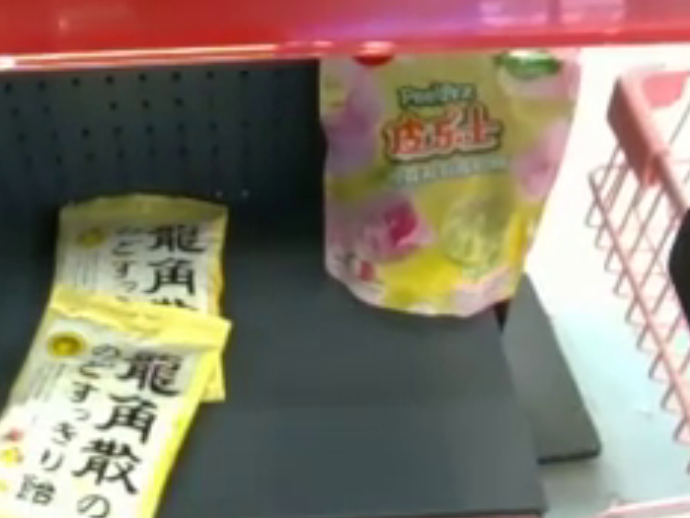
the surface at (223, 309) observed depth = 71 centimeters
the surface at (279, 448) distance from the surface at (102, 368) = 13 centimeters
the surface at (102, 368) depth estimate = 65 centimeters
